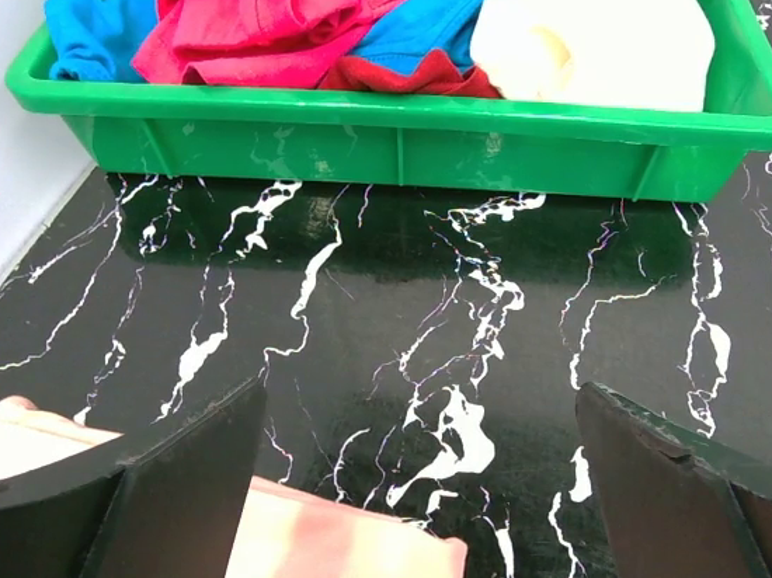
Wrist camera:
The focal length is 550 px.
1. Which side of the image would the green crate near <426, 140> move toward on its way to the cloth near <98, 32>, the left or the right?
Left.
2. To land on the green crate near <426, 140>, should the cloth near <98, 32> move up or down on screen?
Down.
3. Would moving the gripper ahead by 500 millimeters carry its fingertips past the cloth near <98, 32>? Yes or no?
Yes.
